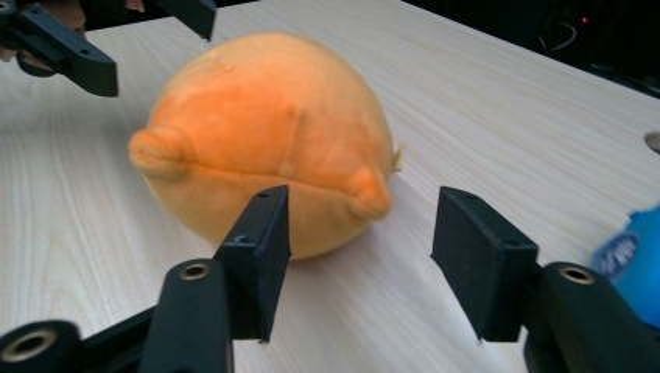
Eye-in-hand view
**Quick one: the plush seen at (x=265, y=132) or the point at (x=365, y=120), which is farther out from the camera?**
the point at (x=365, y=120)

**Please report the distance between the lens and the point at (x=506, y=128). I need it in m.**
~0.309 meters

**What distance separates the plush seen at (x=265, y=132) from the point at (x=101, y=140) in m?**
~0.225 meters

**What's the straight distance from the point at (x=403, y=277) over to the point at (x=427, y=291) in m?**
~0.015 meters

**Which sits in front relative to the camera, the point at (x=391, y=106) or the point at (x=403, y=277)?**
the point at (x=403, y=277)

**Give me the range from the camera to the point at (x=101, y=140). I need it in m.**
~0.282 meters

